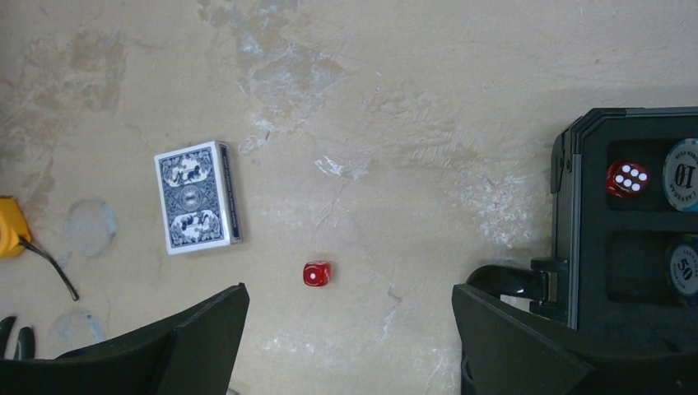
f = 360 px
Which is further into the scene, the spot at pixel (383,21) or the spot at pixel (667,204)?
The spot at pixel (383,21)
What's the range from the camera to the spot at pixel (215,234) in cm?
30.2 centimetres
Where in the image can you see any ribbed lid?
I can't spot any ribbed lid.
Where in the image do you see a loose die, and how far from the camera (in cm)?
(318,274), 28.1 centimetres
